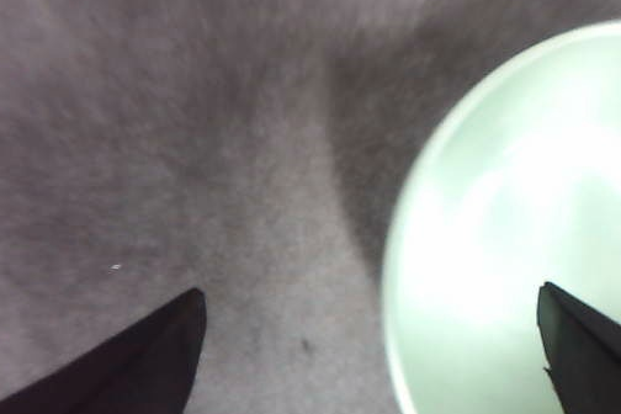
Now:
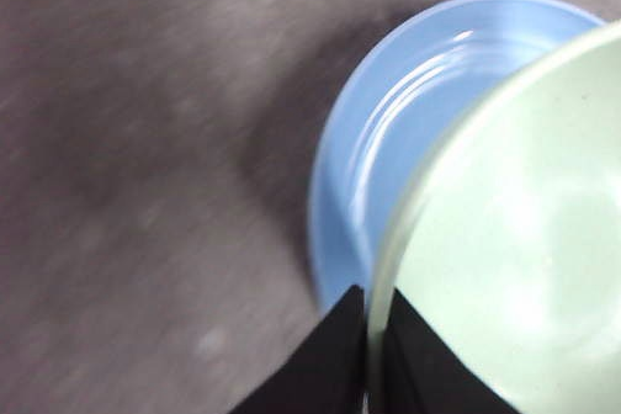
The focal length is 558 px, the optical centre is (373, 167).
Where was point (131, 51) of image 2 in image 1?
out of view
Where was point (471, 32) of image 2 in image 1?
out of view
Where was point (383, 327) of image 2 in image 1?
on the gripper
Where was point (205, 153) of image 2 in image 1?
out of view
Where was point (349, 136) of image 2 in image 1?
out of view
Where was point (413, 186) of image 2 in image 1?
moved
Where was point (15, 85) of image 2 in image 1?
out of view
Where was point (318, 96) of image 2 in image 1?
out of view
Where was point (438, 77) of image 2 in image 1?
out of view
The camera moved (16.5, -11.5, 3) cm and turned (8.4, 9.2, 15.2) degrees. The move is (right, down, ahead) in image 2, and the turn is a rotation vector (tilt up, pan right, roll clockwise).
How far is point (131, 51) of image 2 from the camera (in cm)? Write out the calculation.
Same point in image 1: out of view, so can't triangulate
Depth: about 22.1 cm
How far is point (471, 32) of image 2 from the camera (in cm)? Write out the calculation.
Same point in image 1: out of view, so can't triangulate
Depth: about 25.3 cm
